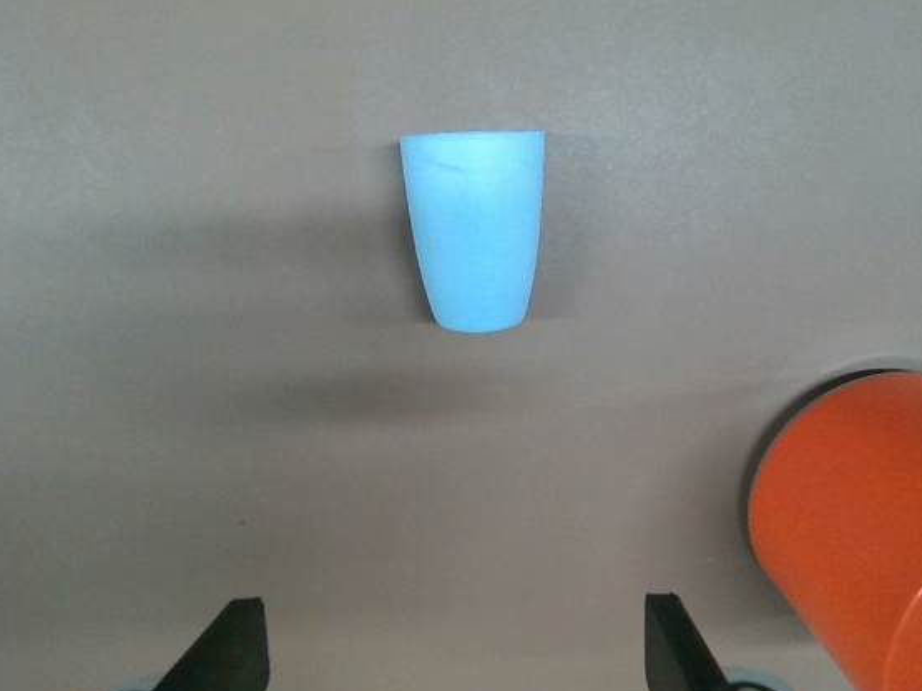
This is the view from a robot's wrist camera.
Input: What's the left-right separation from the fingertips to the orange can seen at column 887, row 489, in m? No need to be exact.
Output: Right by 0.21 metres.
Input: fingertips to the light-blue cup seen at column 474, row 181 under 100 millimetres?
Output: No.
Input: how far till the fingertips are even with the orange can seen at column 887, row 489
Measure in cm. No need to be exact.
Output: About 15 centimetres.
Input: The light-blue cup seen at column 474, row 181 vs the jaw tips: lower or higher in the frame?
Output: Higher.
